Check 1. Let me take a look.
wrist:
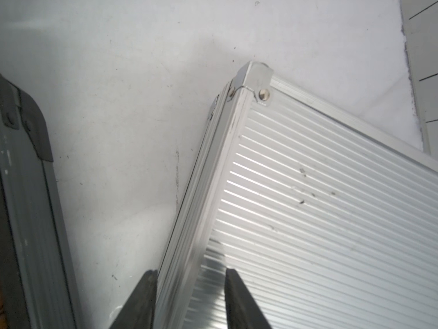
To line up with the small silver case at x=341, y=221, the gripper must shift right.
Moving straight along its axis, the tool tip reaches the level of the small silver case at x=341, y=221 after 1.3 inches.
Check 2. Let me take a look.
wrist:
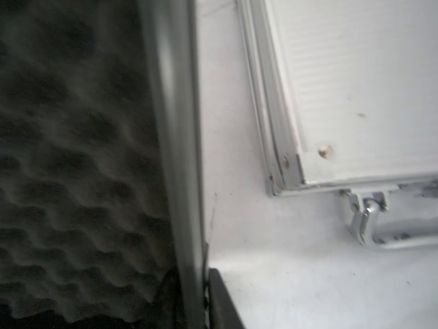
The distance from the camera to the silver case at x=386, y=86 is 4.3 inches.
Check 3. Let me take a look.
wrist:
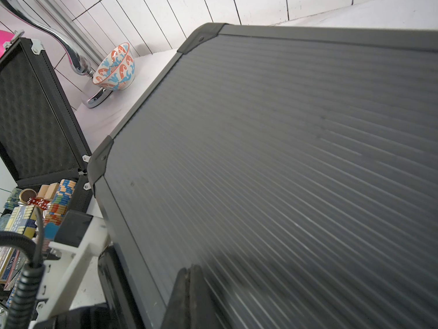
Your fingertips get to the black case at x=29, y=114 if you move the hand 12.4 inches left, 0.3 inches up and 12.4 inches forward.
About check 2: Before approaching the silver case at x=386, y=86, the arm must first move 4.2 inches right and 3.1 inches up.
